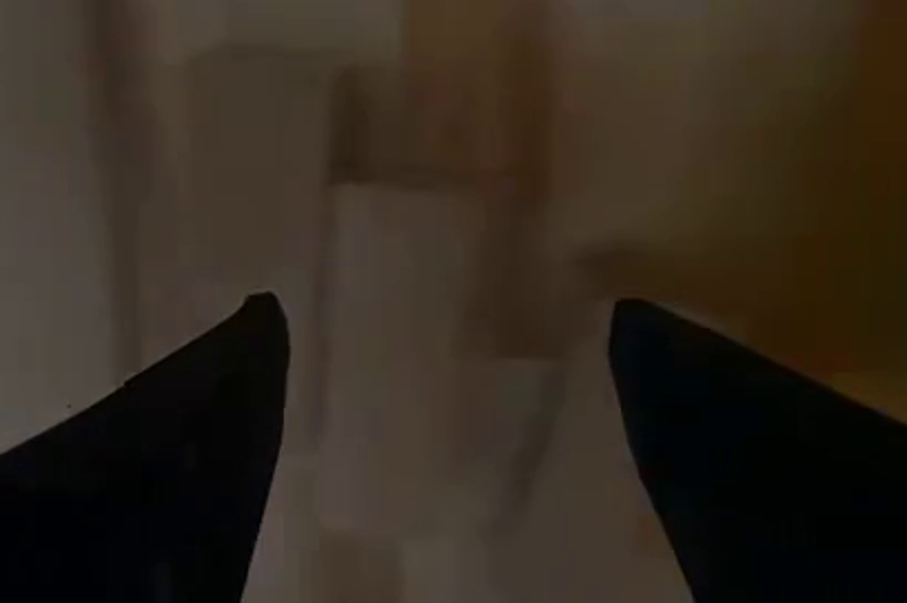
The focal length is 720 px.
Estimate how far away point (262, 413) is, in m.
0.088
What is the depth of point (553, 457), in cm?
15.7
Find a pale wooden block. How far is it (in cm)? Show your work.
Position in the image: (406, 233)
Edge pixels: (329, 358), (459, 365)
Apparent size = √((459 − 329)² + (365 − 358)²) = 130 px
True size ≈ 2.7 cm
Distance = focal length × true size ÷ apparent size = 720 × 2.7 ÷ 130 = 15.0 cm
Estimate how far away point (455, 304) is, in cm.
14.3
